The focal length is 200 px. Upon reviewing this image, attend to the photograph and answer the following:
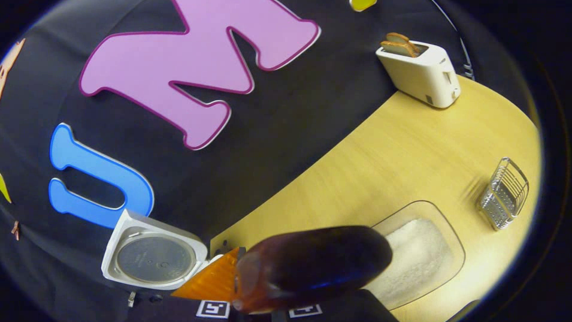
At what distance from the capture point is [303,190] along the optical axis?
0.584 metres

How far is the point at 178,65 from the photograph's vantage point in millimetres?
225

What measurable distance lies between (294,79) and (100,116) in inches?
14.58

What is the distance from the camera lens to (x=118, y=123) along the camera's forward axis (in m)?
0.227

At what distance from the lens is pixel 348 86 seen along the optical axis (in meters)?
0.440

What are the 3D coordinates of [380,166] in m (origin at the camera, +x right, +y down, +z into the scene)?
(0.244, 0.015, 0.455)

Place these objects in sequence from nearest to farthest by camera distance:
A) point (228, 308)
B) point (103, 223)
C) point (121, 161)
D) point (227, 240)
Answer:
point (228, 308)
point (121, 161)
point (103, 223)
point (227, 240)

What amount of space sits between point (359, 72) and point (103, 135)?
23.14 inches

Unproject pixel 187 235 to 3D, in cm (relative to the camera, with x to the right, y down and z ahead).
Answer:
(-20.7, 18.7, 34.9)

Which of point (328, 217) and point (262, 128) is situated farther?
point (328, 217)

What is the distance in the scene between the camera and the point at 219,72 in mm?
267

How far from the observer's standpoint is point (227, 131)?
355mm

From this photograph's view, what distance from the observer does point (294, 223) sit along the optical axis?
1.721 ft

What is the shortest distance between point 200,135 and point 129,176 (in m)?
0.181

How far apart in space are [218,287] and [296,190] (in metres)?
0.532

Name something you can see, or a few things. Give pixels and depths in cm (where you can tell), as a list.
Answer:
- wire chopstick holder [504,191]
- white toaster [420,72]
- pale wooden table [405,149]: 42.6 cm
- wooden spoon [312,267]

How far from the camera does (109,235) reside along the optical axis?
0.328 metres

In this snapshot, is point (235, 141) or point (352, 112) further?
point (352, 112)
